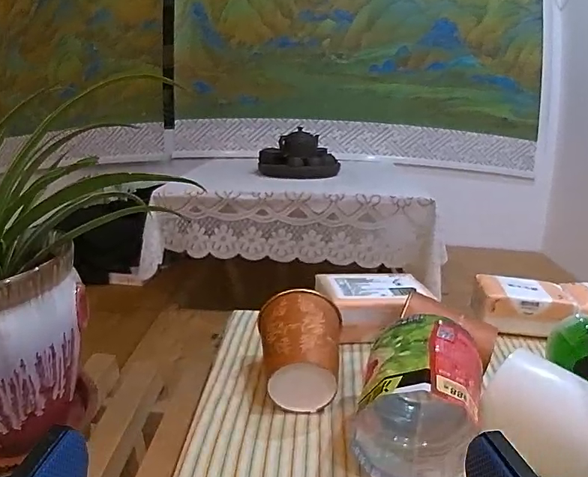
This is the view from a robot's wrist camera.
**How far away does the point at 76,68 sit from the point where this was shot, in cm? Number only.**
168.6

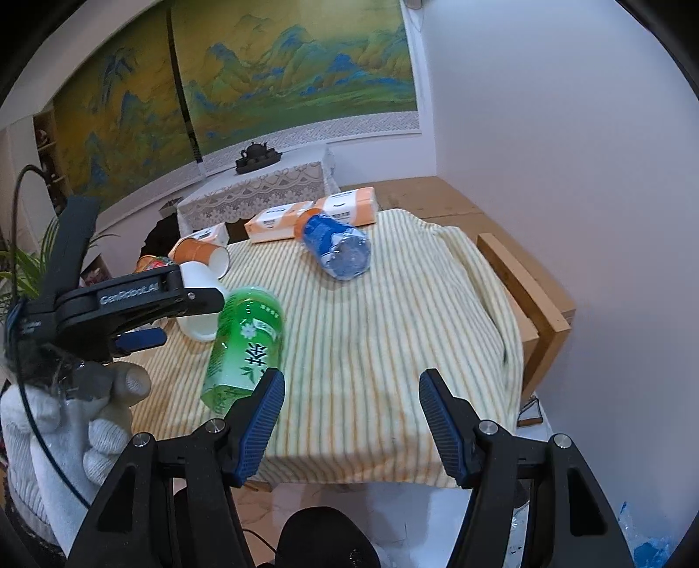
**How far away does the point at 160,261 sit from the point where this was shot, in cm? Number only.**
31.6

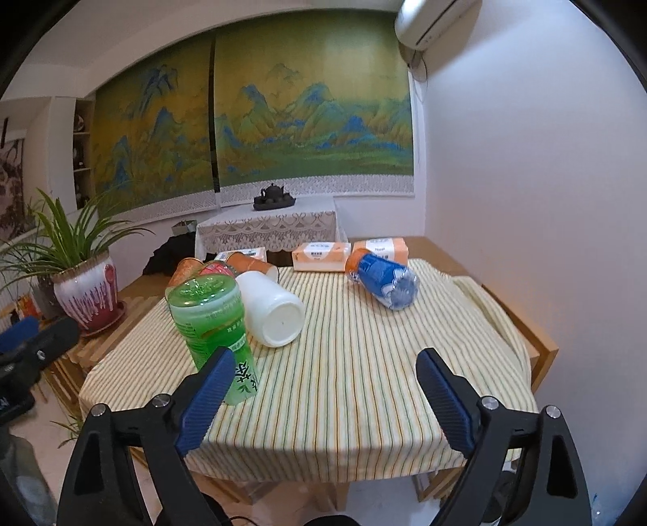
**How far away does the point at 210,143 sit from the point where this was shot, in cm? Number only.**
154.7

